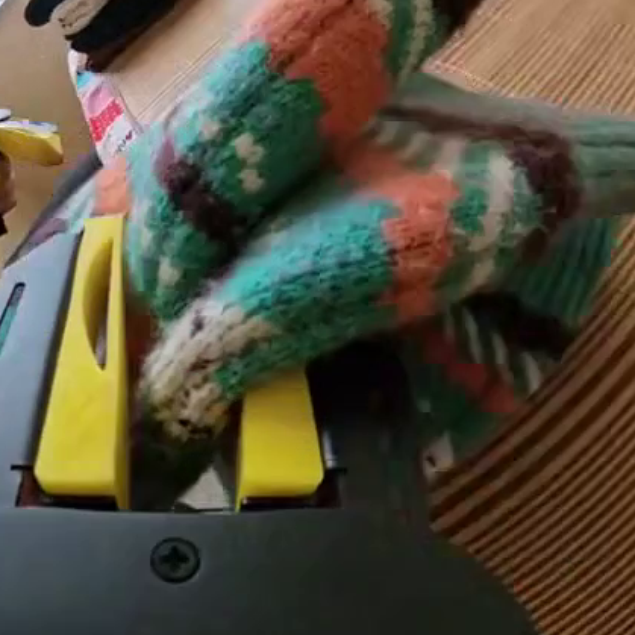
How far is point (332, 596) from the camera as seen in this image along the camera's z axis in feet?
0.166

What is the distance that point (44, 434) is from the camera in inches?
2.36

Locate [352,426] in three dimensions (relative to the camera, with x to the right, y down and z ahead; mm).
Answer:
(7, 19, 78)

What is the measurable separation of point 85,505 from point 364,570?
4.3 centimetres

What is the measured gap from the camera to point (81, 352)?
0.071m

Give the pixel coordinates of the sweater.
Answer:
(341,158)

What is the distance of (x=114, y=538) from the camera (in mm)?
48

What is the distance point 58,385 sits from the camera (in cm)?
6.6

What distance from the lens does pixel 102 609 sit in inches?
1.63

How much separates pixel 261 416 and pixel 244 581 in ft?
0.099

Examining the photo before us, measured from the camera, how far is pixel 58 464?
0.190 feet

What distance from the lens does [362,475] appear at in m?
0.072

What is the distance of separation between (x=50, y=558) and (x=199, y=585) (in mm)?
19

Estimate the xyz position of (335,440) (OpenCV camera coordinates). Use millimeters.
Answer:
(4, 21, 74)
